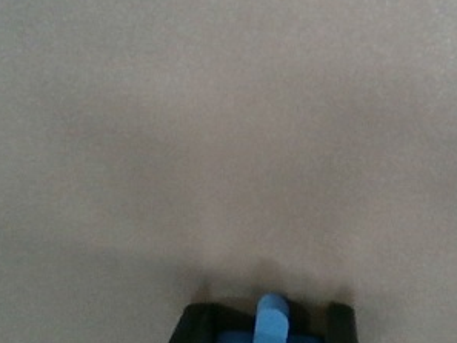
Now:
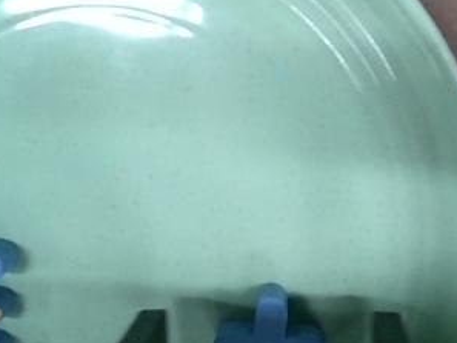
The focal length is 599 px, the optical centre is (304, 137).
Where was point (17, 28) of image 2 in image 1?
out of view
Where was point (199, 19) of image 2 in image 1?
out of view
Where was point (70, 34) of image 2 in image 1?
out of view
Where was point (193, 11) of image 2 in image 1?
out of view
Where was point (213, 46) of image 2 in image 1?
out of view
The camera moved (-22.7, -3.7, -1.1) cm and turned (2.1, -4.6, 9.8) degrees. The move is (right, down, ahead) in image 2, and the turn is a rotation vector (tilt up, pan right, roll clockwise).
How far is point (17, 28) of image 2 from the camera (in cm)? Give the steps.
In image 1: out of view, so can't triangulate
Estimated depth ≈ 14.9 cm
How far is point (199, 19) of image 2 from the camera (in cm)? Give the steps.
In image 1: out of view, so can't triangulate
Estimated depth ≈ 14.7 cm
